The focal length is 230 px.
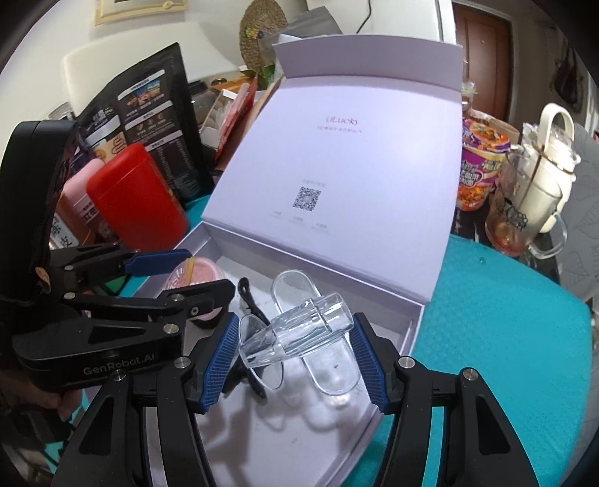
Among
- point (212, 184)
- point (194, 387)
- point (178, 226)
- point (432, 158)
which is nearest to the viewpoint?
point (194, 387)

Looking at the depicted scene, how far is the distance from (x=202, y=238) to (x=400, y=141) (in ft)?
0.704

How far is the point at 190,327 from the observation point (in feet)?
0.685

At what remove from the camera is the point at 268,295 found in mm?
218

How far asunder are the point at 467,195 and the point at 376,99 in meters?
0.174

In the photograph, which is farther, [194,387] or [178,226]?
[178,226]

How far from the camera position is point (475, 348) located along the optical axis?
0.460 ft

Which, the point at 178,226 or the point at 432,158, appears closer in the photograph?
the point at 432,158

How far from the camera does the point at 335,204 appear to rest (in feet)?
0.553

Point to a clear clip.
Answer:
[295, 335]

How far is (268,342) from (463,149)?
278mm

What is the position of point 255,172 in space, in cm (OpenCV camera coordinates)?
(-3.8, -8.0, 21.0)

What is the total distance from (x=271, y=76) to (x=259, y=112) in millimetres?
250

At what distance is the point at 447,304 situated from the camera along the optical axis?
0.172 meters

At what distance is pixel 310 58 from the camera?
202mm

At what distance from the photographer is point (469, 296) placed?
0.167m

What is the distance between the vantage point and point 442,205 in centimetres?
13.5

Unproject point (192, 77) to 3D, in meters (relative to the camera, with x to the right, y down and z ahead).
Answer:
(-0.191, -0.335, 0.307)
